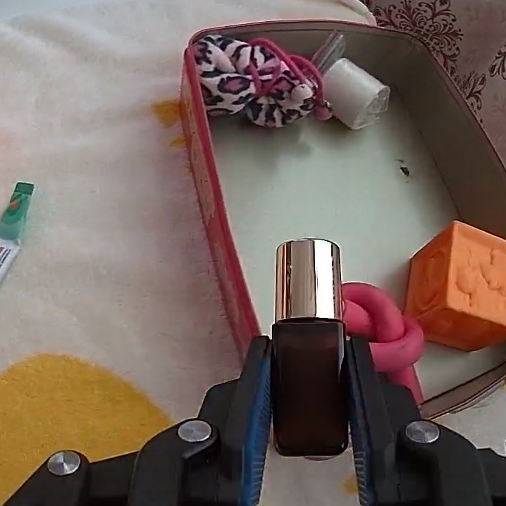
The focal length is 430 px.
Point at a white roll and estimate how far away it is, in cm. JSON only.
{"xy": [357, 93], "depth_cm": 27.9}
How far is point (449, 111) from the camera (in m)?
0.29
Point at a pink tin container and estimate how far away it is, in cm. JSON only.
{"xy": [220, 220], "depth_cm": 19.6}
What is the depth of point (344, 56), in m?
0.30
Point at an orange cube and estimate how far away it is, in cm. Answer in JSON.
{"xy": [470, 287], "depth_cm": 21.7}
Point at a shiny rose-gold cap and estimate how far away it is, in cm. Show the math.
Location: (309, 280)
Opposite edges: (305, 239), (308, 317)
Size in pixels = √((308 − 305)² + (317 − 239)²) = 78 px
Real size ≈ 2.3 cm
Depth = focal length × real size / size in pixels = 430 × 2.3 / 78 = 12.7 cm
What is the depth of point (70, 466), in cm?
6.5
